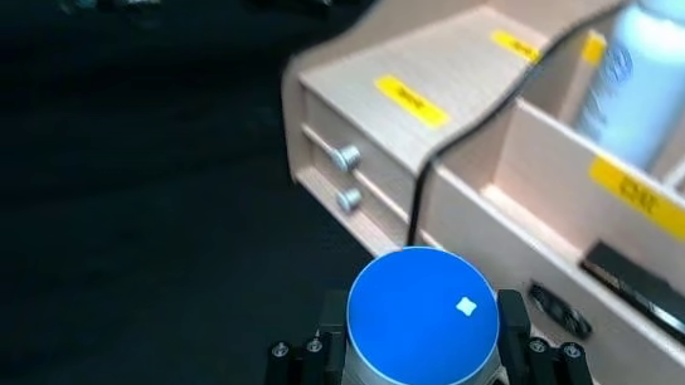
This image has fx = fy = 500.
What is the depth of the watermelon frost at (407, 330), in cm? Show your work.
Physical size ≈ 4.6 cm
Edges: (346, 333), (498, 326)
Apparent size = √((498 - 346)² + (333 - 326)²) = 152 px
Depth = focal length × physical size / apparent size = 500 × 4.6 / 152 = 15.1 cm
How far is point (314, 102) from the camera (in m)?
0.296
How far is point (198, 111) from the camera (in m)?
0.390
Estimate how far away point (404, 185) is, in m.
0.257
